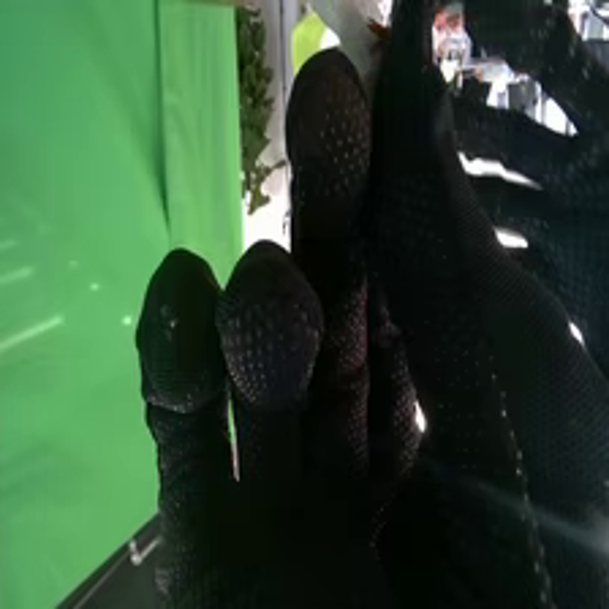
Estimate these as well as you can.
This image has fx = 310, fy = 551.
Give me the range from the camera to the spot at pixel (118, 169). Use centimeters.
101.7 centimeters

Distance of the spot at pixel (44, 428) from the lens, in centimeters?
100.5 centimeters

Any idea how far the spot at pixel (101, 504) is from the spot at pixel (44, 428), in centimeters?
26.8 centimeters

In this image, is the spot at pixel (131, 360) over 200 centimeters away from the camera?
no

